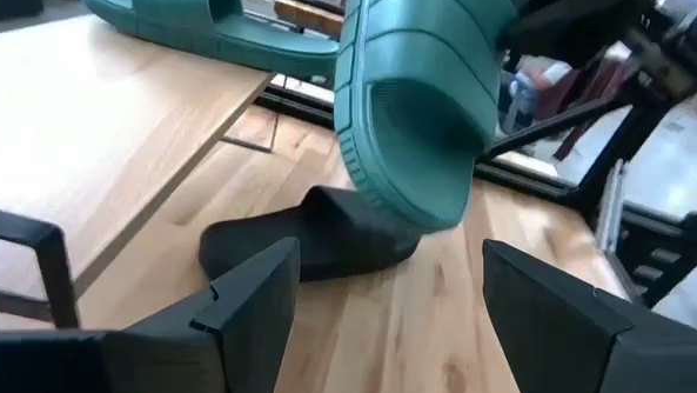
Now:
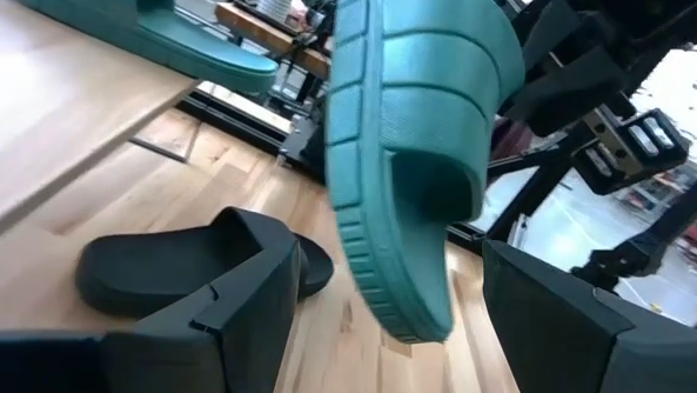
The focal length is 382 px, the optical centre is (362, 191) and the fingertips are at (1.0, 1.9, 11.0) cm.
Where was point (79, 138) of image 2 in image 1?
[183, 142]
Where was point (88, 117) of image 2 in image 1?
[187, 123]
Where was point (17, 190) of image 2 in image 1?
[145, 192]
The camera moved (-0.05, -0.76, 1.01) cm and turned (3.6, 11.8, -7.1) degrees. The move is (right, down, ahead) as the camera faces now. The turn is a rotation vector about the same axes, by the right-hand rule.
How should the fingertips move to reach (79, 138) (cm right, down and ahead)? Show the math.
In image 1: (183, 142)
Lens distortion: small
Without the rotation = (183, 142) rotated by (-3.6, -11.8, 7.1) degrees = (85, 132)
Parallax in x = 85 - 79 = 6 px, too small to triangulate
Depth by eye: about 22.5 cm
Right of the camera: about -16.9 cm
Down from the camera: about -3.2 cm
Offset = (right, down, depth) - fingertips = (-16.9, -3.2, 22.5) - (1.0, 1.9, 11.0) = (-17.9, -5.1, 11.5) cm
Between the fingers? no
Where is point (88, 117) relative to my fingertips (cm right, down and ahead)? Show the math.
In image 1: (187, 123)
Lens distortion: small
Without the rotation = (187, 123) rotated by (-3.6, -11.8, 7.1) degrees = (93, 112)
Parallax in x = 93 - 88 = 5 px, too small to triangulate
Depth by eye: about 24.7 cm
Right of the camera: about -17.9 cm
Down from the camera: about -4.9 cm
Offset = (right, down, depth) - fingertips = (-17.9, -4.9, 24.7) - (1.0, 1.9, 11.0) = (-18.9, -6.8, 13.7) cm
Between the fingers? no
